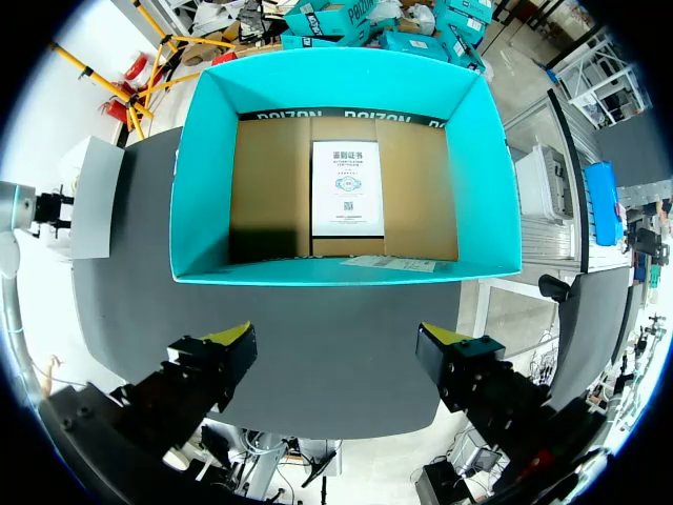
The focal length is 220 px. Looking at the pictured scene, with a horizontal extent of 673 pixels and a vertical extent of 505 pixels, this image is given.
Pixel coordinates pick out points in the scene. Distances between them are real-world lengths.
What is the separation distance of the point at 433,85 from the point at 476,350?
339 millimetres

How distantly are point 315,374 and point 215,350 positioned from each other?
33.7cm

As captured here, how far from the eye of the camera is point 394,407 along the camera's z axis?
0.359 metres

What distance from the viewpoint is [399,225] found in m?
0.344

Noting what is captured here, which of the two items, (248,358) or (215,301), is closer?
(248,358)

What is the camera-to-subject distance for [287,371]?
353mm

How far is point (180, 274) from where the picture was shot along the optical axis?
201 millimetres

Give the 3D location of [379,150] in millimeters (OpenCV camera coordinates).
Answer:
(68, -167, 342)

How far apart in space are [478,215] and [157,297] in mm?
615

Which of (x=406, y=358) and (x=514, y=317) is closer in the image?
(x=406, y=358)

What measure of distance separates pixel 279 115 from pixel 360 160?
0.167 metres

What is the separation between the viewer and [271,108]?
0.310 meters

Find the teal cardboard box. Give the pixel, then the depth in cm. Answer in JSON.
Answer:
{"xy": [205, 180], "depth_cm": 25.6}

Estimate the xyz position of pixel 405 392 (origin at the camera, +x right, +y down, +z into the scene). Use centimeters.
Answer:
(13.2, 28.2, 35.8)

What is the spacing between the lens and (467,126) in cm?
26.4

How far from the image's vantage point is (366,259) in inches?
12.38

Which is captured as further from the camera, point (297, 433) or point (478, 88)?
point (297, 433)

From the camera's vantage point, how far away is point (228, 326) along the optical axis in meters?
0.350
